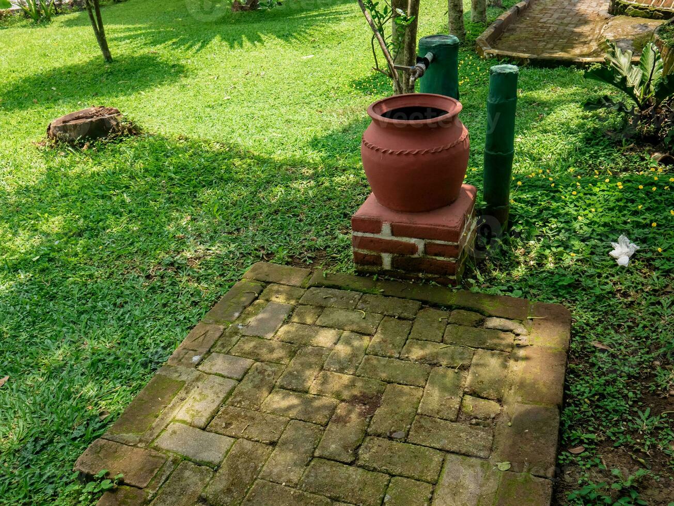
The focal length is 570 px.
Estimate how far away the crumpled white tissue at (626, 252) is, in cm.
365.8
